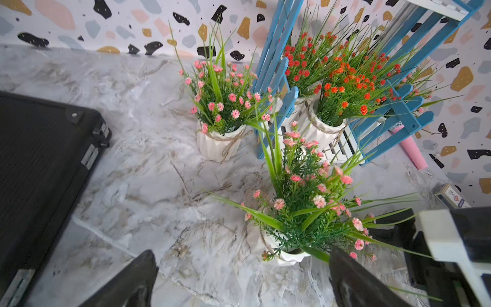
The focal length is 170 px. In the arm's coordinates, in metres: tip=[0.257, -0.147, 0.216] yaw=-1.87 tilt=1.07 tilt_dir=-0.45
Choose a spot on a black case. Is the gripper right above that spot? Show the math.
Black case: pixel (55, 136)
Where the gripper would land: (208, 271)
Error right in the picture ≈ -0.234 m
Error up in the picture ≈ 0.148 m
Picture right, in the arm's axes = (cos(yaw), sin(yaw)) = (cos(-1.87), sin(-1.87)) = (-0.295, -0.956)
Picture up, in the arm's axes = (-sin(yaw), cos(yaw)) = (0.956, -0.295)
Move = error right × picture right + error up × picture up = -0.234 × (-0.295, -0.956) + 0.148 × (0.956, -0.295) = (0.211, 0.180) m
New position = tip + move = (0.257, -0.147) + (0.211, 0.180) = (0.468, 0.033) m
Distance to move = √(0.211² + 0.180²) = 0.277 m
Lined up (within 0.02 m)? 0.277 ≥ 0.02, so no
